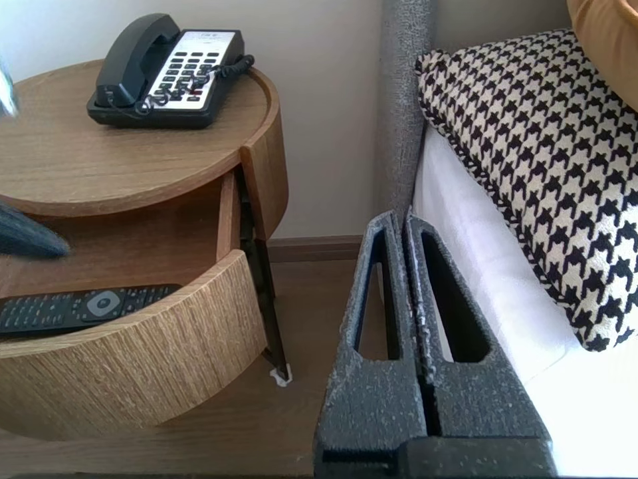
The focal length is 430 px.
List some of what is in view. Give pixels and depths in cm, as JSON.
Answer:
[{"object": "round bedside table", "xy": [94, 159], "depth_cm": 50.9}, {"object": "curved drawer", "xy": [127, 372], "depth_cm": 34.9}]

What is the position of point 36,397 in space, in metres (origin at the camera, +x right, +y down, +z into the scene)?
(-0.219, 0.123, 0.348)

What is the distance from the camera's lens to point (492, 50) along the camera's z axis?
431 millimetres

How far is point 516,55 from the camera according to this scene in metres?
0.402

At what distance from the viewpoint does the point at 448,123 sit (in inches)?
16.29

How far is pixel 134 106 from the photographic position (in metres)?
0.535

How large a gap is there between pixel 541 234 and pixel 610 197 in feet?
0.164

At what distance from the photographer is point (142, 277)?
0.513 meters

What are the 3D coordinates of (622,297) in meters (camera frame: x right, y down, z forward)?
(0.187, 0.036, 0.246)

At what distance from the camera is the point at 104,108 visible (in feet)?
1.767

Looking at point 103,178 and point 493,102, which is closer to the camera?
point 493,102

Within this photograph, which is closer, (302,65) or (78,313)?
(78,313)

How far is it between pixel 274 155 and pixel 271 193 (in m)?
0.051

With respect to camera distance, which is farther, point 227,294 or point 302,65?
point 302,65

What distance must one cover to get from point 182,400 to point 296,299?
66.8cm

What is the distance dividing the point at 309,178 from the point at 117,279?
0.567 m

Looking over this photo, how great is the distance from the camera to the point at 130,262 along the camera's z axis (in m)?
0.526

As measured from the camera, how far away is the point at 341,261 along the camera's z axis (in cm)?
113.5
